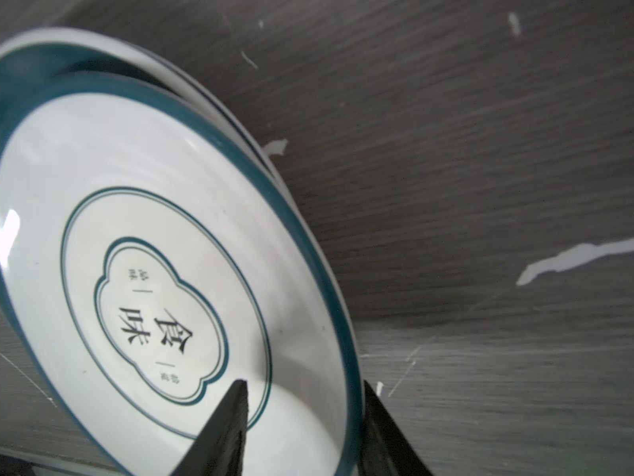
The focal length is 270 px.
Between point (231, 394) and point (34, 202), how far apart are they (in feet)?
0.406

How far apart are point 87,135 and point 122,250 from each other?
0.045 m

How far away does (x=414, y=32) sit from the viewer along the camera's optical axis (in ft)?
0.270

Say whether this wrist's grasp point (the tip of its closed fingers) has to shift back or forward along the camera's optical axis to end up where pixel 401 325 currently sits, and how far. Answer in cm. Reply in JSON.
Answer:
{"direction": "forward", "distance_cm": 2.0}

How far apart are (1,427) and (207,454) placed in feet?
1.340

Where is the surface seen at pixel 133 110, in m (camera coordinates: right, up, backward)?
(-0.055, 0.036, -0.078)

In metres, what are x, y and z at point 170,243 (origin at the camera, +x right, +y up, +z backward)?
(-0.058, -0.002, -0.102)

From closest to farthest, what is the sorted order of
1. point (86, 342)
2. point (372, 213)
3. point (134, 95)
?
point (134, 95) → point (372, 213) → point (86, 342)

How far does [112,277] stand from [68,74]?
78 mm

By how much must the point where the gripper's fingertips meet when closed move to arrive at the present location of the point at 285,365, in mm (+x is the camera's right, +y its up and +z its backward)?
(-8, 6, -6)

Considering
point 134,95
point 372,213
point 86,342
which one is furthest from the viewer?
point 86,342

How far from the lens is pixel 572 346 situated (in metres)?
0.101

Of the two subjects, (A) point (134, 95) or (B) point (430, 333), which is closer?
(A) point (134, 95)

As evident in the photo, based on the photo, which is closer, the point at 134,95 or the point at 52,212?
the point at 134,95

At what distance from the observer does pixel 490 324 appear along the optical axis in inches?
4.16

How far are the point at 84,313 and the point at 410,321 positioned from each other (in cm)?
16.3

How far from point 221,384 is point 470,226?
0.120m

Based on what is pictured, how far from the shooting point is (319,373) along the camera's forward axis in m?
0.094

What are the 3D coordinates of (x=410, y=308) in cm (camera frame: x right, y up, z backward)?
(3.8, -2.7, -11.1)

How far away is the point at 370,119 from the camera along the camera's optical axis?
92 millimetres

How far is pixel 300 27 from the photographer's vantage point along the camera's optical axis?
88mm

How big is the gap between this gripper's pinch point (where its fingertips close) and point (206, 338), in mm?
49

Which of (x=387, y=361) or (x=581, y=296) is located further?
(x=387, y=361)

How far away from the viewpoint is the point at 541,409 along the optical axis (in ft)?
0.367

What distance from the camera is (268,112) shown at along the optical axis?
99 millimetres

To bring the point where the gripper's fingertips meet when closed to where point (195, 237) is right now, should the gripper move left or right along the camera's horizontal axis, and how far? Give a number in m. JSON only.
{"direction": "left", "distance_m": 0.041}

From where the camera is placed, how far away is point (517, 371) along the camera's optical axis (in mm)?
109
